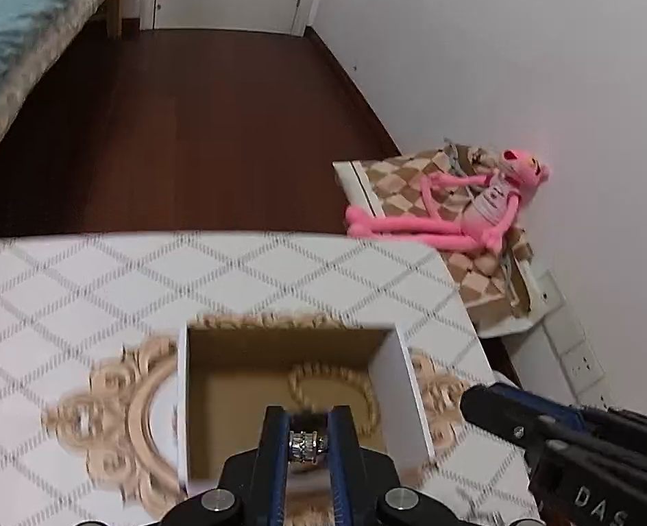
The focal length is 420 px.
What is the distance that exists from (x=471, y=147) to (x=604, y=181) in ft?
1.279

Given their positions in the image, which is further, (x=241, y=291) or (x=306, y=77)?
(x=306, y=77)

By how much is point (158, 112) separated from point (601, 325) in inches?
59.03

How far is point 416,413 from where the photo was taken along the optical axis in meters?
0.305

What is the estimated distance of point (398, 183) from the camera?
98.5 centimetres

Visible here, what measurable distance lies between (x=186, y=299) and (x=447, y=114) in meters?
1.022

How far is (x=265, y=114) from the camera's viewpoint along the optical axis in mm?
1543

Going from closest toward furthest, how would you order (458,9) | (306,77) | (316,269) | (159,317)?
(159,317) → (316,269) → (458,9) → (306,77)

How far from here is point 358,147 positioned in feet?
5.042

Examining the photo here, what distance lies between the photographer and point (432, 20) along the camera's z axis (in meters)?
1.158

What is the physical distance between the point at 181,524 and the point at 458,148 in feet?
3.623

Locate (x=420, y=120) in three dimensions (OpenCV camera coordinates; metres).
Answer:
(0.313, -0.464, 1.285)

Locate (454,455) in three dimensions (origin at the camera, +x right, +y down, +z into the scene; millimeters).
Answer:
(128, 180, 358)

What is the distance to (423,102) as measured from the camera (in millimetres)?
1261

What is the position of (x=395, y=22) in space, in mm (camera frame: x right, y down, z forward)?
(272, -903, 1373)

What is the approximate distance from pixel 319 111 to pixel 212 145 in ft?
1.746

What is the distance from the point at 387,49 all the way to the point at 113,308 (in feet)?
4.746

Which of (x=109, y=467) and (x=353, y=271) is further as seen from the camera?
(x=353, y=271)

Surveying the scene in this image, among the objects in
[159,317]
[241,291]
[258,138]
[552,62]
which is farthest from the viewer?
[258,138]

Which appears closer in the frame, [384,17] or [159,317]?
[159,317]

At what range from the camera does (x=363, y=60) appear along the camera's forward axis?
164.5 cm

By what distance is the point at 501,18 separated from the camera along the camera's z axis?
0.879 m

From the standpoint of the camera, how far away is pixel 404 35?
4.361 ft
